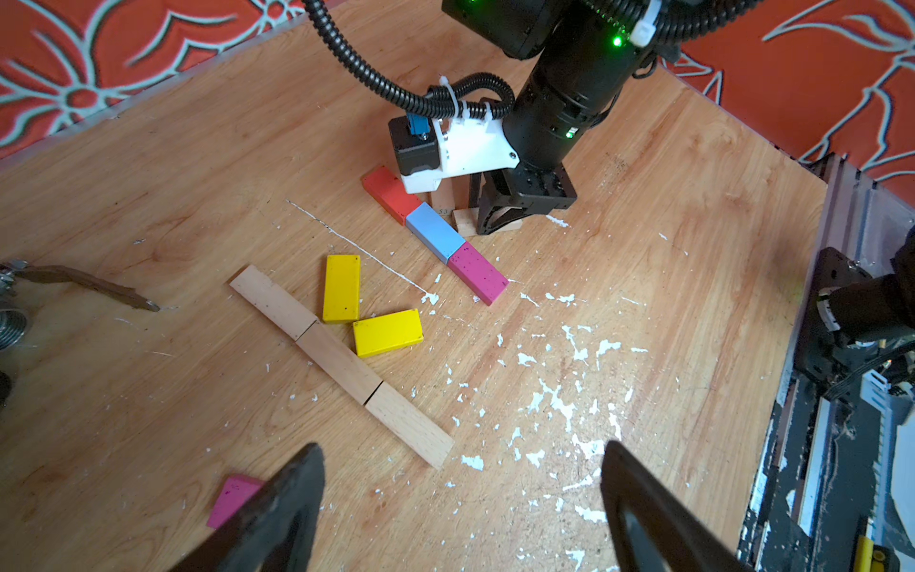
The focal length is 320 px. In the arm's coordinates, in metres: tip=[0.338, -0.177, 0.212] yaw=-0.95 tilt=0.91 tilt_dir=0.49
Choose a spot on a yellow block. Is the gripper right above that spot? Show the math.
Yellow block: pixel (389, 332)
Going straight down, the gripper lands at: (427, 442)
Gap right in the image: about -0.037 m
Gap up in the image: about 0.082 m
Image right, in the arm's axes = (cos(yaw), sin(yaw)) = (cos(-0.95), sin(-0.95)) = (0.582, -0.813)
Image up, in the arm's axes = (-sin(yaw), cos(yaw)) = (0.813, 0.582)
Move = gap right * image right + gap up * image up = -0.037 * (0.582, -0.813) + 0.082 * (0.813, 0.582) = (0.045, 0.078) m
Goal = tip + move = (0.338, -0.177) + (0.045, 0.078) = (0.383, -0.099) m
Distance to move = sqrt(0.045^2 + 0.078^2) = 0.090 m
Lined up (within 0.02 m)? 0.090 >= 0.02, so no
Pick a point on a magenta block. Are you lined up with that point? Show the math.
Magenta block: pixel (472, 267)
Going straight down, the gripper lands at: (427, 442)
Gap right in the image: about 0.038 m
Gap up in the image: about 0.147 m
Image right, in the arm's axes = (cos(yaw), sin(yaw)) = (cos(-0.95), sin(-0.95)) = (0.582, -0.813)
Image up, in the arm's axes = (-sin(yaw), cos(yaw)) = (0.813, 0.582)
Move = gap right * image right + gap up * image up = 0.038 * (0.582, -0.813) + 0.147 * (0.813, 0.582) = (0.142, 0.055) m
Goal = tip + move = (0.338, -0.177) + (0.142, 0.055) = (0.480, -0.122) m
Distance to move = sqrt(0.142^2 + 0.055^2) = 0.152 m
Lined up (within 0.02 m)? 0.152 >= 0.02, so no
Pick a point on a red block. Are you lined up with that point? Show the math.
Red block: pixel (382, 185)
Going straight down, the gripper lands at: (427, 442)
Gap right in the image: about -0.057 m
Gap up in the image: about 0.229 m
Image right, in the arm's axes = (cos(yaw), sin(yaw)) = (cos(-0.95), sin(-0.95)) = (0.582, -0.813)
Image up, in the arm's axes = (-sin(yaw), cos(yaw)) = (0.813, 0.582)
Move = gap right * image right + gap up * image up = -0.057 * (0.582, -0.813) + 0.229 * (0.813, 0.582) = (0.153, 0.180) m
Goal = tip + move = (0.338, -0.177) + (0.153, 0.180) = (0.491, 0.003) m
Distance to move = sqrt(0.153^2 + 0.180^2) = 0.236 m
Lined up (within 0.02 m)? 0.236 >= 0.02, so no
